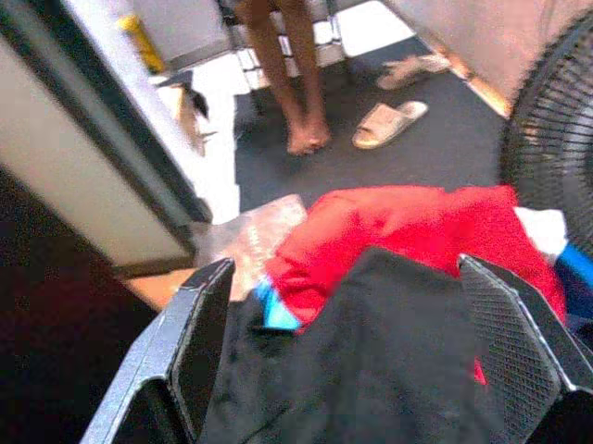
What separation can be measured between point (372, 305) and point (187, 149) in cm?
97.2

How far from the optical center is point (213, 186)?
4.153 ft

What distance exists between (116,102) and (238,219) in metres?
0.448

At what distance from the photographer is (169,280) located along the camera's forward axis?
1062 mm

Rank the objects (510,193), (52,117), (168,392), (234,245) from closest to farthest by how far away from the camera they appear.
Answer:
(168,392), (510,193), (52,117), (234,245)

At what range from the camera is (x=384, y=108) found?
47.93 inches

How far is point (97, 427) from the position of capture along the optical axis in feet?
0.198

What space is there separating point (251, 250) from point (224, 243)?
9.5cm

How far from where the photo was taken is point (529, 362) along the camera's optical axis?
0.242 feet

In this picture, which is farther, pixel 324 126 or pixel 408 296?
pixel 324 126

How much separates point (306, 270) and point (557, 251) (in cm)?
21.3

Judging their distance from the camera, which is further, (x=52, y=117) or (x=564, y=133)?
(x=52, y=117)

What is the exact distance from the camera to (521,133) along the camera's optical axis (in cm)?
41.3

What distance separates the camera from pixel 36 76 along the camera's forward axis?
0.695 m

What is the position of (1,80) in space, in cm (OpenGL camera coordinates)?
(-55.7, 26.8, -70.1)

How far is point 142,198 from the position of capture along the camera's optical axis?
35.20 inches

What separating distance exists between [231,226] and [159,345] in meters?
1.063

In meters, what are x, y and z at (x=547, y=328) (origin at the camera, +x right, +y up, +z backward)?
(0.049, -0.021, -0.074)

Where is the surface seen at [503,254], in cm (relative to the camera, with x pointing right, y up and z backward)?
(17.5, -2.7, -32.3)

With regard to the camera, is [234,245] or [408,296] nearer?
[408,296]

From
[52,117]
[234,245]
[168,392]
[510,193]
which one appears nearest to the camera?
[168,392]

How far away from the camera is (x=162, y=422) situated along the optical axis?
6.9 centimetres

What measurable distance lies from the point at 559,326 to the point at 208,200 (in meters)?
1.156
